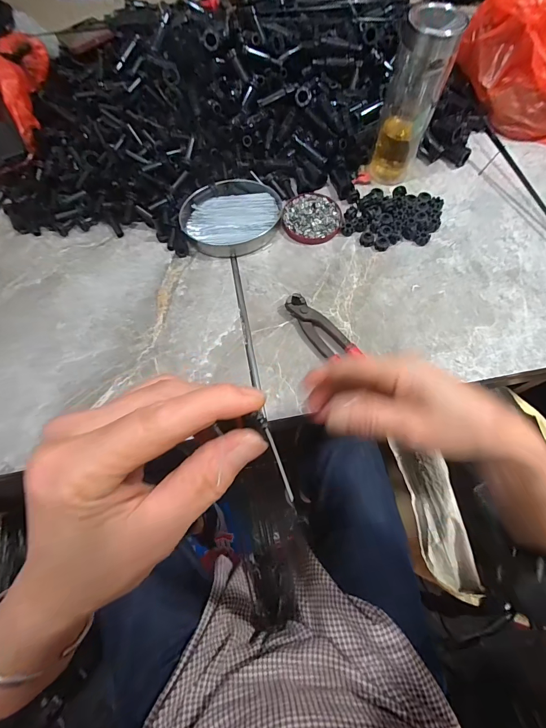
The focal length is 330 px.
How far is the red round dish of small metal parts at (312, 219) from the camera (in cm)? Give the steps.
Edges: (281, 219), (343, 219)
Actual size ≈ 8.7 cm
Size in pixels = 343 - 281 = 62 px
Distance = focal length · actual size / size in pixels = 330 · 8.7 / 62 = 46.3 cm
